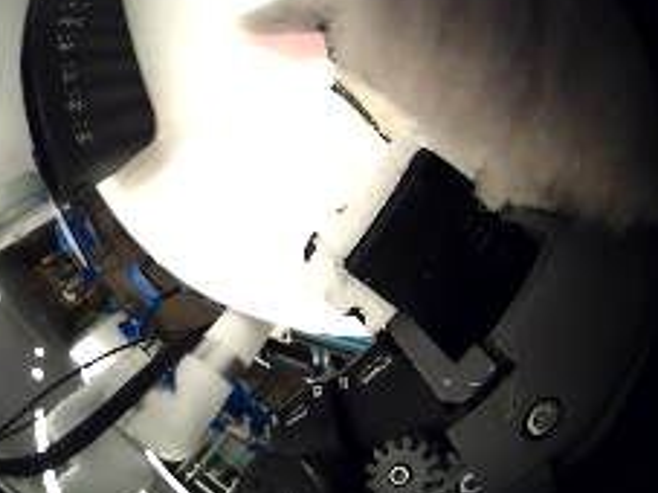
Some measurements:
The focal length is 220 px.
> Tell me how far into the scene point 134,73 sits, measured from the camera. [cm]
13.4 cm
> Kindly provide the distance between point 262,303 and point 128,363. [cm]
588.5 cm
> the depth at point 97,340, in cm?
355.2 cm
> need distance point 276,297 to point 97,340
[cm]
728.5 cm
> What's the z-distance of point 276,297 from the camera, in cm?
29.0 cm
